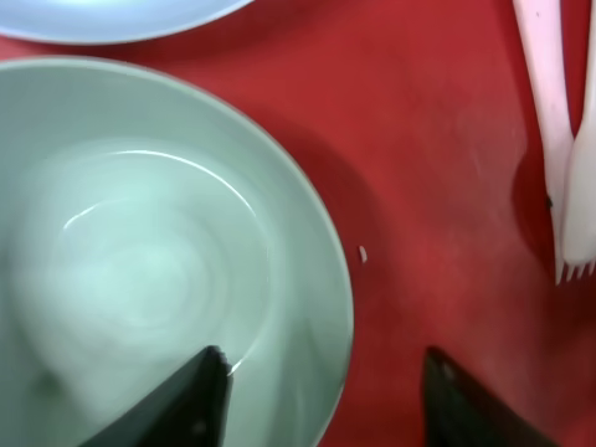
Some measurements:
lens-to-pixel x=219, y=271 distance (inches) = 5.5
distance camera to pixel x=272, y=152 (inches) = 3.7
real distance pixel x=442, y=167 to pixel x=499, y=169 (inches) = 0.9
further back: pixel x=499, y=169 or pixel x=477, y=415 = pixel x=499, y=169
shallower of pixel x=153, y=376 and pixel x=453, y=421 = pixel x=453, y=421
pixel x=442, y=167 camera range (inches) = 5.7
